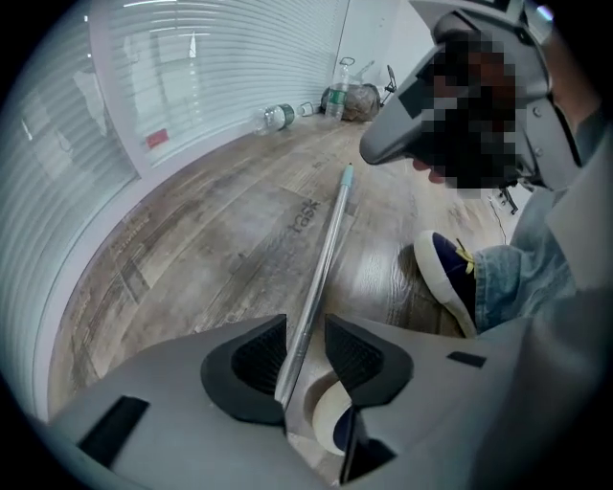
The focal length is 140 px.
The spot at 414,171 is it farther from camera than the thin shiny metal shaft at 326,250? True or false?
True
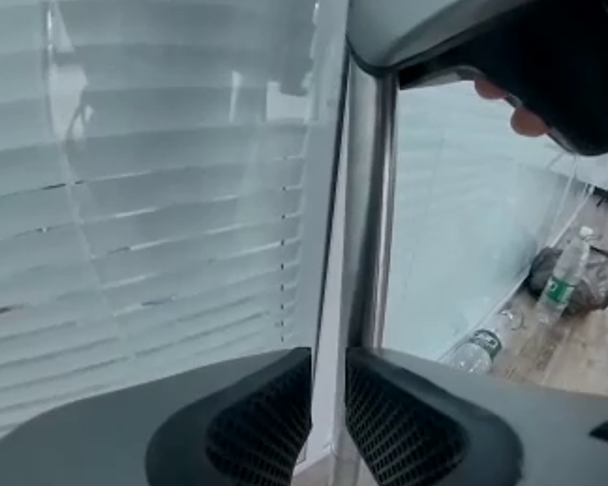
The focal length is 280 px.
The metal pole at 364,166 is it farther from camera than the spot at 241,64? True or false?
False
